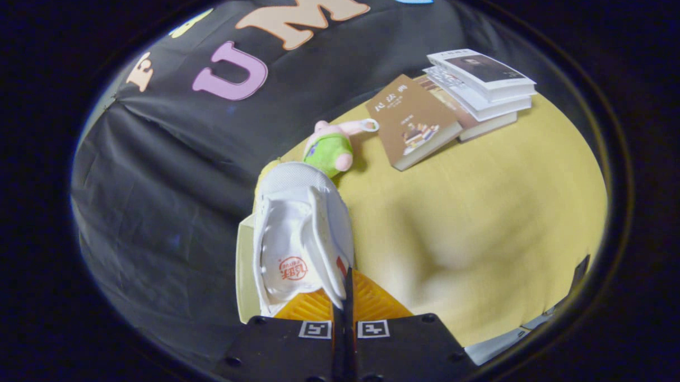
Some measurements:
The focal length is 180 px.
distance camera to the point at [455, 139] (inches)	11.9
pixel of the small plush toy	[332, 147]
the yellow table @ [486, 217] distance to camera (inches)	9.1
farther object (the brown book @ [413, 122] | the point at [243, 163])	point at [243, 163]
